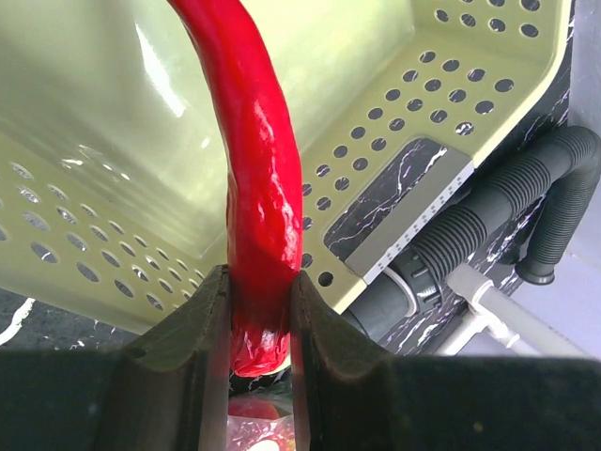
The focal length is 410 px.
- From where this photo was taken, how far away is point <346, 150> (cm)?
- It's about 23.4 cm away.
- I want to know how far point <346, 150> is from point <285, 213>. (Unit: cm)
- 12.8 cm
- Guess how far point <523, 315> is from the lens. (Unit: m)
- The camera is 0.439 m from point <523, 315>.
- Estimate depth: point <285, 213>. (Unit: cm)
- Approximately 11.6 cm.
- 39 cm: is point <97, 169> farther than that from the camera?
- No
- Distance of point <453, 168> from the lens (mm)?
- It's roughly 210 mm from the lens.
